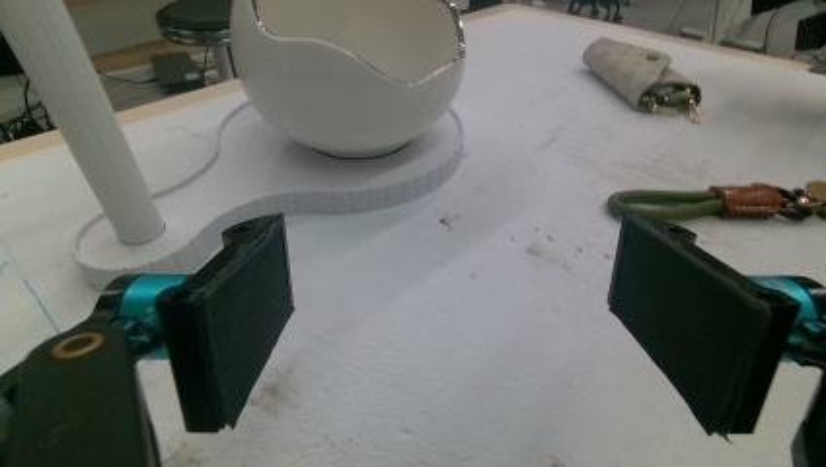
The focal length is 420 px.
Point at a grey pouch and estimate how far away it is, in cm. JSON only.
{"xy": [632, 67], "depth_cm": 37.1}
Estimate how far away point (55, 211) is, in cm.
23.3
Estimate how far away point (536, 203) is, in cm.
25.4
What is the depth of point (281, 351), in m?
0.167
